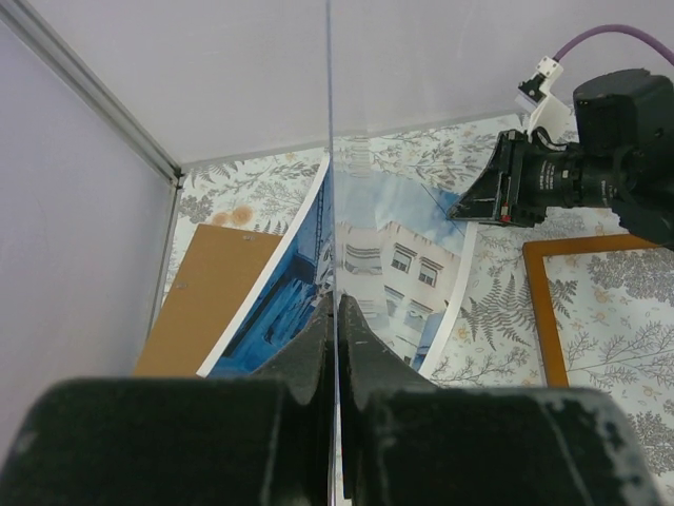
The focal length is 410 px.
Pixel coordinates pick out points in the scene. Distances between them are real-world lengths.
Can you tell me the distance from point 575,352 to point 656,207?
25.1 centimetres

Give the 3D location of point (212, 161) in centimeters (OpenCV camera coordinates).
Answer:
(-25.3, -17.8, 79.4)

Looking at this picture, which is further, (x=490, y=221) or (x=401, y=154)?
(x=401, y=154)

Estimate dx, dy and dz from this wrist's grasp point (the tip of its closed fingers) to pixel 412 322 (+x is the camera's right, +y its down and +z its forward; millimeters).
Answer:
(97, 74, 422)

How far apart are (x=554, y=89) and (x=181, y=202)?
67.3cm

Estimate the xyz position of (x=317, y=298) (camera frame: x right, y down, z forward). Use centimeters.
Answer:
(-3.8, 6.6, 61.2)

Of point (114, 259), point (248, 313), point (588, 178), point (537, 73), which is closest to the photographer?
point (588, 178)

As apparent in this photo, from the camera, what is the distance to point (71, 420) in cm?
3.2

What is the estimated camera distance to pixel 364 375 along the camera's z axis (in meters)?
0.080

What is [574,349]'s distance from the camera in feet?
1.674

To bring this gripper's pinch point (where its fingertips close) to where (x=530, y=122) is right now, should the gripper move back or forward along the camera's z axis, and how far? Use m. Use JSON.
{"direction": "forward", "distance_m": 0.288}

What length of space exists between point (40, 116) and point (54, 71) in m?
0.078

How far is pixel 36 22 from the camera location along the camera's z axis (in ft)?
1.793

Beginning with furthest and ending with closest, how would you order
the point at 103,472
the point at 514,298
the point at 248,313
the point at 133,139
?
the point at 133,139 > the point at 248,313 > the point at 514,298 > the point at 103,472

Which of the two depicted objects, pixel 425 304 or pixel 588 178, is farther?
pixel 425 304

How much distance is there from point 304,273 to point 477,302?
0.839 ft

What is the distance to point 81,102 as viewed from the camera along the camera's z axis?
0.634 metres

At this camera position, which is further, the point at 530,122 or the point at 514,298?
the point at 514,298

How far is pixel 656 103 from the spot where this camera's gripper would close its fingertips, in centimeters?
32.5

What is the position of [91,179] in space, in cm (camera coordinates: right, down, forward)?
(-39.4, -11.6, 63.9)

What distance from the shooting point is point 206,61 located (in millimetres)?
616

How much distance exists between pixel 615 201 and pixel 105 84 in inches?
28.24

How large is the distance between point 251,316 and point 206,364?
0.093 metres

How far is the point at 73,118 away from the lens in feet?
2.019

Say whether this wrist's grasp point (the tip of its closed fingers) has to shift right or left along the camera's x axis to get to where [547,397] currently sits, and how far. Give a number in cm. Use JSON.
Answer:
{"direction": "right", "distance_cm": 1.9}

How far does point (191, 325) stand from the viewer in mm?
645

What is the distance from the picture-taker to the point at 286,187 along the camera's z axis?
2.379 feet
